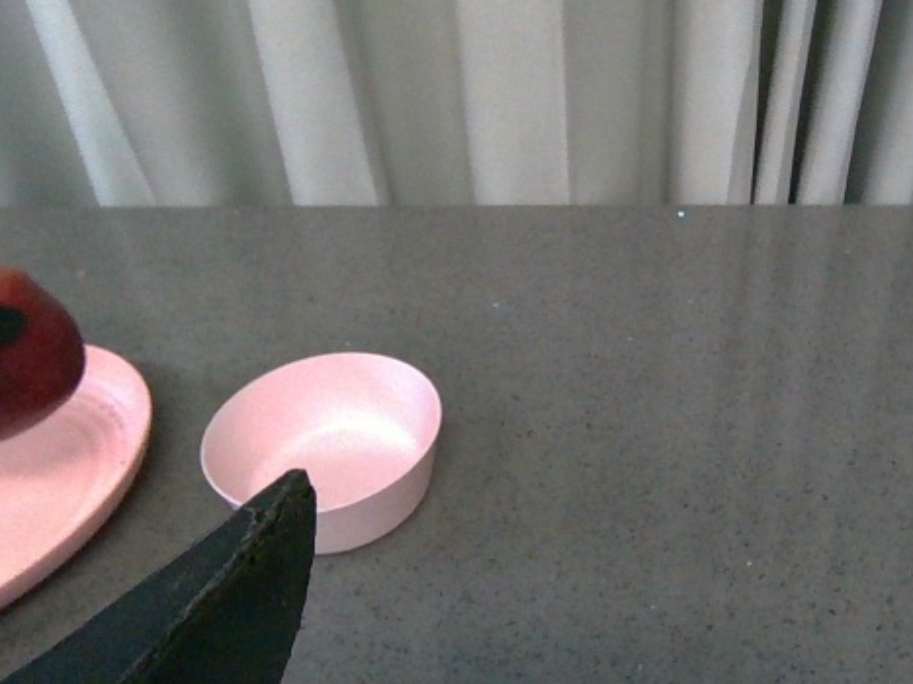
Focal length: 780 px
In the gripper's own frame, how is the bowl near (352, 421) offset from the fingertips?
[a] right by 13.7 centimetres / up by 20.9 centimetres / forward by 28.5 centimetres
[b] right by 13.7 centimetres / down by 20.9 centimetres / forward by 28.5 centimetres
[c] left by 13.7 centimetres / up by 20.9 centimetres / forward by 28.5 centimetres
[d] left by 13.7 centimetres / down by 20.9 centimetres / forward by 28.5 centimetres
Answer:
d
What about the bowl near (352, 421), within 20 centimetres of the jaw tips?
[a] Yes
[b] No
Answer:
b
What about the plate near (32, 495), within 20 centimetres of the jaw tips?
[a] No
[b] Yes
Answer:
a
